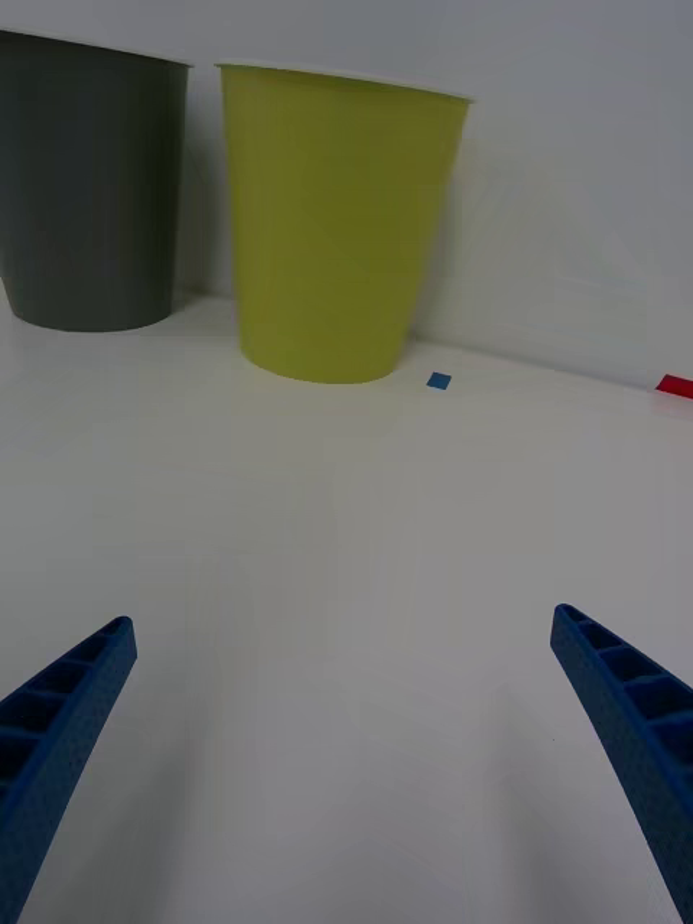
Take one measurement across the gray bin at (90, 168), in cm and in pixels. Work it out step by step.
True size ~ 22.5 cm
Opposite edges: (93, 46), (93, 329)
Size in the image = 329 - 46 = 283 px
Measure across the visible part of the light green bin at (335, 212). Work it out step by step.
True size ~ 22.5 cm
Opposite edges: (305, 378), (345, 77)
Size in the image = sqrt((345 - 305)**2 + (378 - 77)**2) = 304 px
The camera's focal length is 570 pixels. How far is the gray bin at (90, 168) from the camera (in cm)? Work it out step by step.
Depth = focal length * true size / size in the image = 570 * 22.5 / 283 = 45.3 cm
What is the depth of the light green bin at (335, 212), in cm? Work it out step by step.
Depth = focal length * true size / size in the image = 570 * 22.5 / 304 = 42.2 cm
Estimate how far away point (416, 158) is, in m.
0.41
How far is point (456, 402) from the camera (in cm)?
50.6
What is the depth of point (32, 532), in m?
0.30
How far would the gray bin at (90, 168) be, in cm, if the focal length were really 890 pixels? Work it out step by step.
Depth = focal length * true size / size in the image = 890 * 22.5 / 283 = 70.8 cm
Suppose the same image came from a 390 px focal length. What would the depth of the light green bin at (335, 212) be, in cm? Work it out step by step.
Depth = focal length * true size / size in the image = 390 * 22.5 / 304 = 28.9 cm
